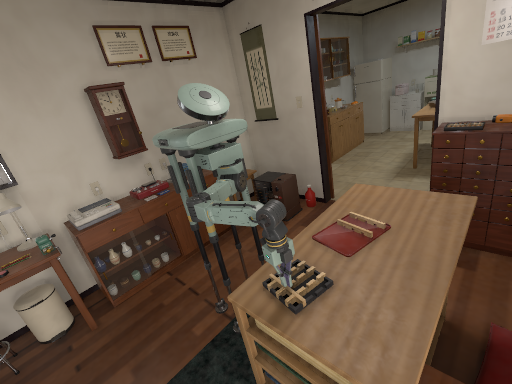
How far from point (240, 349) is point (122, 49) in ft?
8.541

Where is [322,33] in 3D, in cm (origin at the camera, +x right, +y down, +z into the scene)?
(116.2, -276.9, 445.8)

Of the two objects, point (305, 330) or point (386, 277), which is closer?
point (305, 330)

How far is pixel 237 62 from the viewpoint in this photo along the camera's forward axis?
10.317 ft

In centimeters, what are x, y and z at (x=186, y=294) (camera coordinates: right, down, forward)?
(-57.4, 84.7, 210.9)

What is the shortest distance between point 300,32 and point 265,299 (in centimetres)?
252.7

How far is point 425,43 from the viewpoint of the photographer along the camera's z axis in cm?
486.9

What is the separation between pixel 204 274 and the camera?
2.302 m

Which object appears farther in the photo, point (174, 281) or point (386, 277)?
point (174, 281)

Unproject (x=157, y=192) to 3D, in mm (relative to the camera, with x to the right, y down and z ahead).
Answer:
(-925, 5, 2397)

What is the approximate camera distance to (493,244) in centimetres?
181.3

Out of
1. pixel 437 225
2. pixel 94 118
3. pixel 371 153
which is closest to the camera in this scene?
pixel 437 225

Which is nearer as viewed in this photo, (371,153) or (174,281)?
(174,281)

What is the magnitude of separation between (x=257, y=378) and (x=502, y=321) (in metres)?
1.408

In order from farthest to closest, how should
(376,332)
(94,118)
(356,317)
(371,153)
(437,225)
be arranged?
(371,153)
(94,118)
(437,225)
(356,317)
(376,332)

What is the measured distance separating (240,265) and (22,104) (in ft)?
6.893

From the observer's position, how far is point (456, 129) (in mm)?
1723

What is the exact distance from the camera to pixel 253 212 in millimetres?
737

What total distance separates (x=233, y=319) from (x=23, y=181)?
1.887m

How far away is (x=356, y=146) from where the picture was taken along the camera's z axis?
4.976 metres

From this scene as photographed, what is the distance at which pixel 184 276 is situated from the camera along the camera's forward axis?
91.84 inches

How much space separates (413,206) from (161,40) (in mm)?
2649

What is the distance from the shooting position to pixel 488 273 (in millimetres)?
1713
